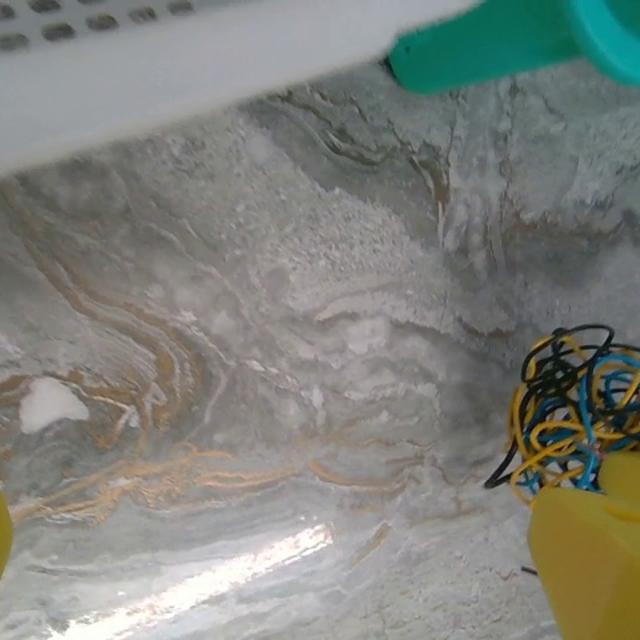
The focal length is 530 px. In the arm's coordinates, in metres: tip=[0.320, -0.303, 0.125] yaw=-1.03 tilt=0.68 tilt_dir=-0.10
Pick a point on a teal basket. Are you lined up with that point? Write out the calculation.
Teal basket: pixel (630, 39)
Going straight down, the gripper lands at: (140, 440)
Gap right in the picture ≈ 0.112 m
Gap up in the picture ≈ 0.118 m
Picture right, in the arm's axes = (cos(yaw), sin(yaw)) = (cos(-1.03), sin(-1.03)) = (0.515, -0.857)
Picture up, in the arm's axes = (-sin(yaw), cos(yaw)) = (0.857, 0.515)
Move = gap right × picture right + gap up × picture up = 0.112 × (0.515, -0.857) + 0.118 × (0.857, 0.515) = (0.159, -0.035) m
New position = tip + move = (0.320, -0.303) + (0.159, -0.035) = (0.479, -0.338) m
Length of the move = √(0.159² + (-0.035)²) = 0.163 m
Lined up (within 0.02 m)? 0.163 ≥ 0.02, so no
